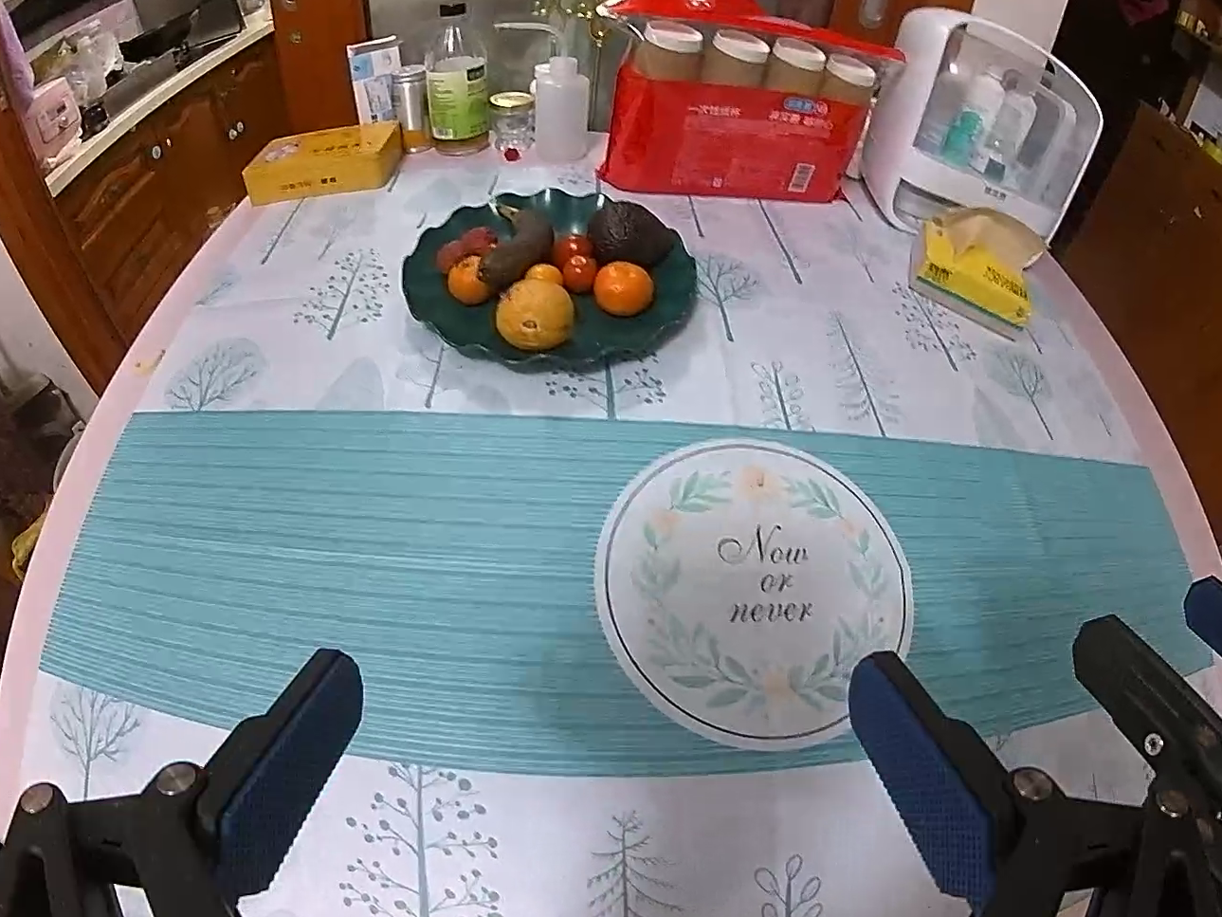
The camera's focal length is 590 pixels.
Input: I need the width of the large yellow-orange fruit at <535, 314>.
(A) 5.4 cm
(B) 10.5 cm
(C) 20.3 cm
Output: A
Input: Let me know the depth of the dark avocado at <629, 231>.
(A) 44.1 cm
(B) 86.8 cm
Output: A
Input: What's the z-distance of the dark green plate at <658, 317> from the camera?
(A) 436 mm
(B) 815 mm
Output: A
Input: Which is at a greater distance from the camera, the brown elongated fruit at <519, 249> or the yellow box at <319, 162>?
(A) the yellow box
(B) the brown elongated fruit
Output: A
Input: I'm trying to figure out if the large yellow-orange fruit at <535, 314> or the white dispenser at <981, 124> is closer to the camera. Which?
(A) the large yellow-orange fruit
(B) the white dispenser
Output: A
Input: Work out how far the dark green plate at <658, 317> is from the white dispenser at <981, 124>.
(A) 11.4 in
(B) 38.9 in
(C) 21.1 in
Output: C
